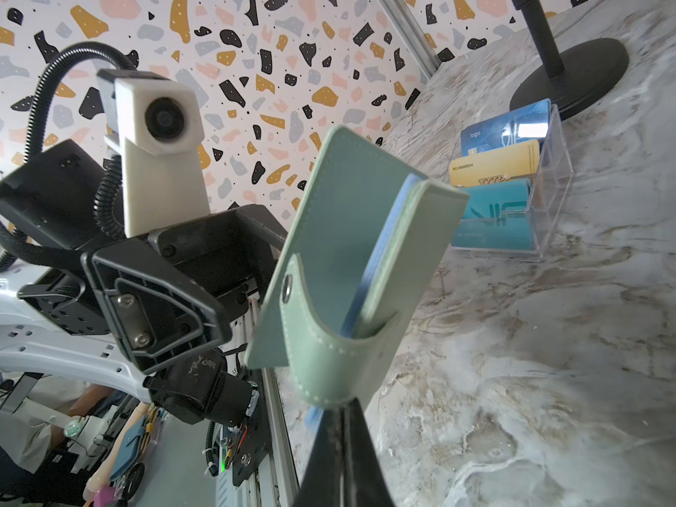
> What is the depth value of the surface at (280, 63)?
about 62.9 cm
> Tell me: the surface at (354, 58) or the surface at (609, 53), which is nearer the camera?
the surface at (609, 53)
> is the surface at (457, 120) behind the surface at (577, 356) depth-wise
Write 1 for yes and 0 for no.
1
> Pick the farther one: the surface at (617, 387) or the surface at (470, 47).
the surface at (470, 47)
